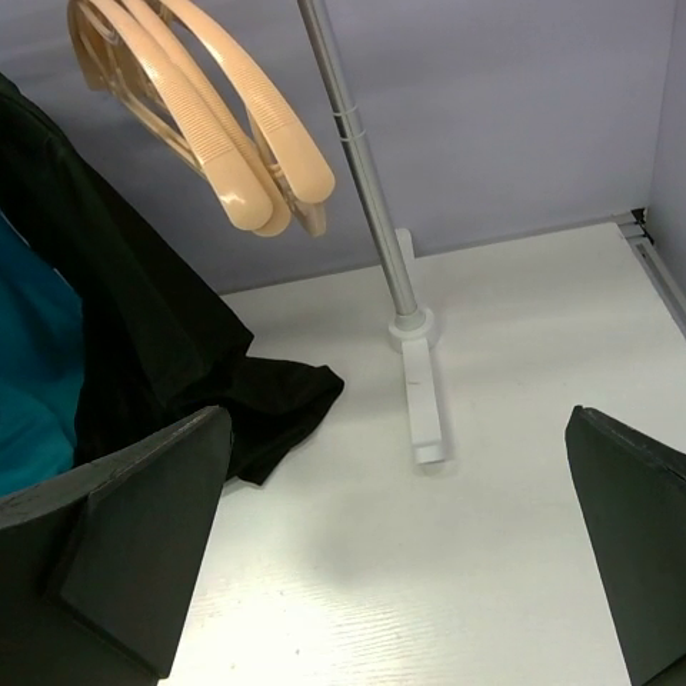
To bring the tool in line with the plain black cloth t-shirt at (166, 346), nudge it left.
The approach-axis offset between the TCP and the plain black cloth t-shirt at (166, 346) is 156mm.
